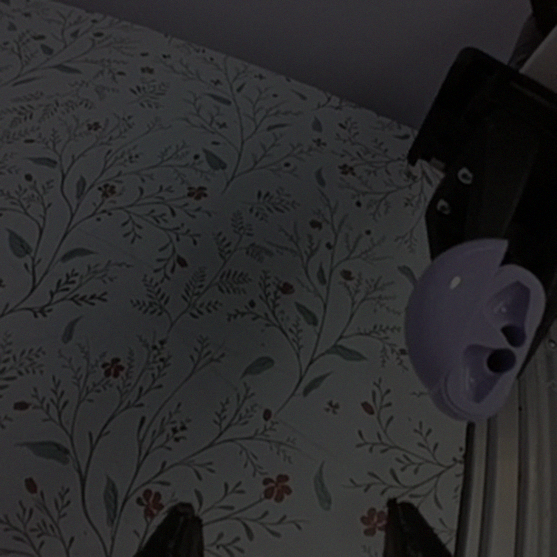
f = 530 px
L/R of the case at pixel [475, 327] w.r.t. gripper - right
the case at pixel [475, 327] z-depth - 14 cm
